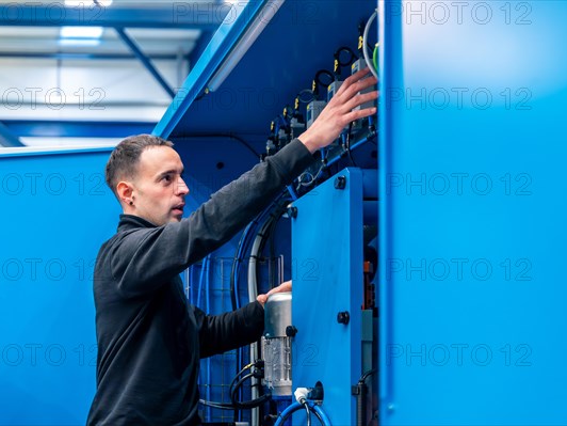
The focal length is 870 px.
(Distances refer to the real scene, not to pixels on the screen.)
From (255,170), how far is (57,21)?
4.85 meters

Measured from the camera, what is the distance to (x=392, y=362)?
1.42m

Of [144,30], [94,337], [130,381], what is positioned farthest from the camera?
[144,30]

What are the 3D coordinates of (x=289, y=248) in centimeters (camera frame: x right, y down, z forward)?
(2, 14, 349)

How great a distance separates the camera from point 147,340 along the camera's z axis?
208 cm

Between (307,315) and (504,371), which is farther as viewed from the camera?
(307,315)

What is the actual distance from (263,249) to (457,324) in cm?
203

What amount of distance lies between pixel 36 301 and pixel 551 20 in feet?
7.58

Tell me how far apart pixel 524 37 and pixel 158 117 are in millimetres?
8552

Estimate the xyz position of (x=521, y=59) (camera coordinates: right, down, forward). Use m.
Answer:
(0.40, -0.26, 1.46)

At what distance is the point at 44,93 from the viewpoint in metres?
9.78

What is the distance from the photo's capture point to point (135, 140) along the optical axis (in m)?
2.31

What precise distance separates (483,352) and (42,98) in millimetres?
9041

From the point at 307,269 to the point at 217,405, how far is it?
1.36m

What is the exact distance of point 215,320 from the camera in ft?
8.67

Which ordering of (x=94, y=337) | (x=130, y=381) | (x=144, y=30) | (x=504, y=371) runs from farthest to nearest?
(x=144, y=30), (x=94, y=337), (x=130, y=381), (x=504, y=371)

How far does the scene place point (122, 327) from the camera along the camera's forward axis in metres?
2.12

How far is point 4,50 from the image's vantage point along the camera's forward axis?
973 centimetres

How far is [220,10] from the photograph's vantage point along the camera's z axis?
7481mm

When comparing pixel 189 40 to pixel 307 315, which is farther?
pixel 189 40

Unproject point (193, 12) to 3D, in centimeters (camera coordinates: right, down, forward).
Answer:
(-74, -164, 708)

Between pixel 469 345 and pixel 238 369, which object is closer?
pixel 469 345

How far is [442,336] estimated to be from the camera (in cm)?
141
